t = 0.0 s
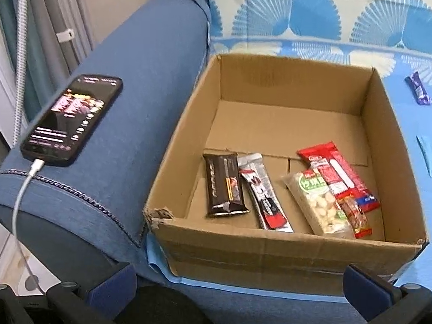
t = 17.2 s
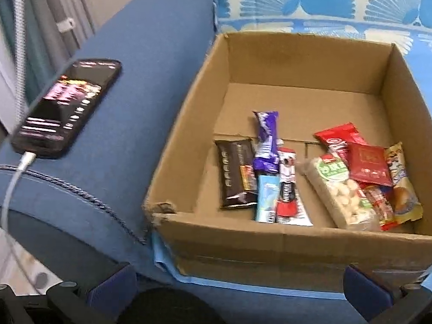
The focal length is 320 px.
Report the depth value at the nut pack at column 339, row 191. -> Approx. 0.340 metres.
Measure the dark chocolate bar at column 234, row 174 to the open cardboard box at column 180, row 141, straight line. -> Approx. 0.083 metres.
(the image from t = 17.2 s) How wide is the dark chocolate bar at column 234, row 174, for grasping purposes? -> Approx. 0.040 metres.
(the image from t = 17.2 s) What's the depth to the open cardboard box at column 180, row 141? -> Approx. 0.326 metres.
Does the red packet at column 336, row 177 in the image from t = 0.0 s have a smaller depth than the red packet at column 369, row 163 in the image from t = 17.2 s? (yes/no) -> No.
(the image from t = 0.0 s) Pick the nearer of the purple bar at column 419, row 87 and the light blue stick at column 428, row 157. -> The light blue stick.
